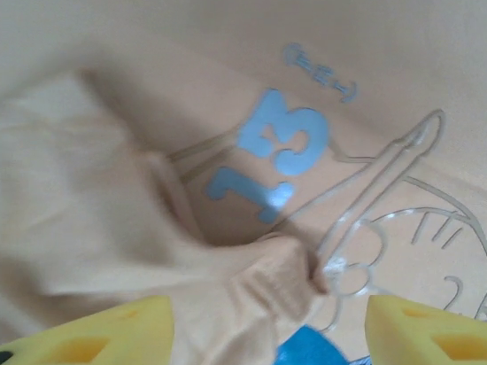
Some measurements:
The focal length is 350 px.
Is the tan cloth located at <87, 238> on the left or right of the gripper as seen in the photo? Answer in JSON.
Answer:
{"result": "left"}
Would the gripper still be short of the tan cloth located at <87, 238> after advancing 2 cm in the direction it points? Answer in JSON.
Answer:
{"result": true}
